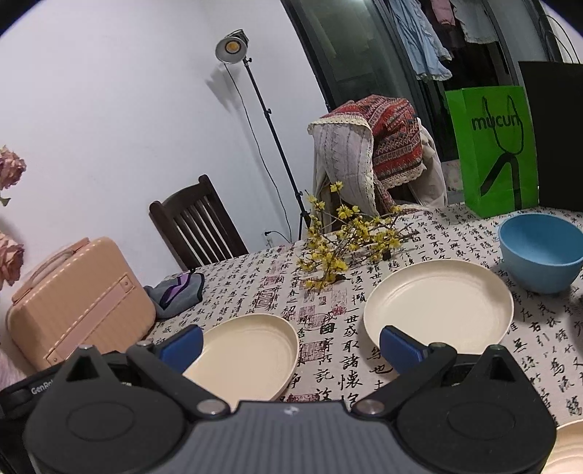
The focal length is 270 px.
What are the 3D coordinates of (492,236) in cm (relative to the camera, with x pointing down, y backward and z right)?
(-5.3, -41.8, 38.6)

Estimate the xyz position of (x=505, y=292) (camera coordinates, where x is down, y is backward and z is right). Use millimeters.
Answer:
(37, -268, 275)

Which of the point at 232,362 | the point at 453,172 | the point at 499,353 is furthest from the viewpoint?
the point at 453,172

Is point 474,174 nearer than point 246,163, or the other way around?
point 474,174

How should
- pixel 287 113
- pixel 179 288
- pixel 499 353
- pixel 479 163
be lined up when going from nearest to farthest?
pixel 499 353 < pixel 479 163 < pixel 179 288 < pixel 287 113

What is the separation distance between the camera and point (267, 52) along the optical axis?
1.442 metres

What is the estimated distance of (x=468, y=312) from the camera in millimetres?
301

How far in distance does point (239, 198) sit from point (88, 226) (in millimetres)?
998

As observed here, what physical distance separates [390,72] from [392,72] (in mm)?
21

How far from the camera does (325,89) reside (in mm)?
1640

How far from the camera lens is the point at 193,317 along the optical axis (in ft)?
1.818

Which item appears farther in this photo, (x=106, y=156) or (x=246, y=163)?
(x=246, y=163)

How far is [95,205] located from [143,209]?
7.95 inches

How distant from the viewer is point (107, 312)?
449 millimetres

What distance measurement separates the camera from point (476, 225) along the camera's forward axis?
1.548ft

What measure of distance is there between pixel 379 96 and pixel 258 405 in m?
1.310

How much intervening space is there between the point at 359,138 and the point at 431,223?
532 mm

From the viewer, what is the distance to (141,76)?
33.00 inches

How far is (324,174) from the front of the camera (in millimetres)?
1172

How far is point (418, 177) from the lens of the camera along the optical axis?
3.478ft

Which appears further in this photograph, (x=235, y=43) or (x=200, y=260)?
(x=235, y=43)

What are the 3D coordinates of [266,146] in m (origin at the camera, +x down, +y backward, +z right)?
(-0.793, -1.708, -0.173)

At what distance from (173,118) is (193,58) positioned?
65.2 cm
